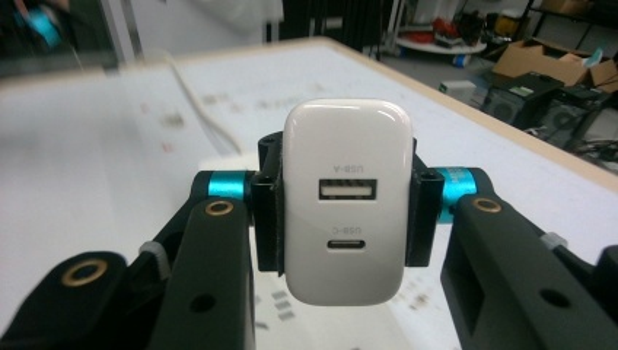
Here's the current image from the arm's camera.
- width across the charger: 3.3 centimeters
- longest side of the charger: 5.7 centimeters
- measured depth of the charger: 8.4 centimeters
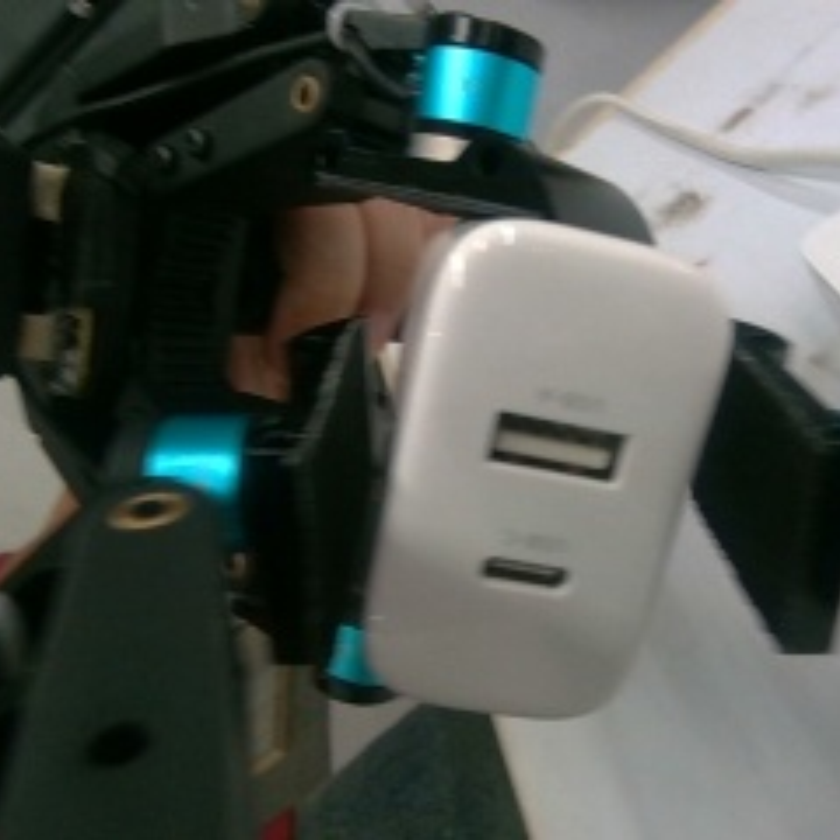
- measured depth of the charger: 8.3 centimeters
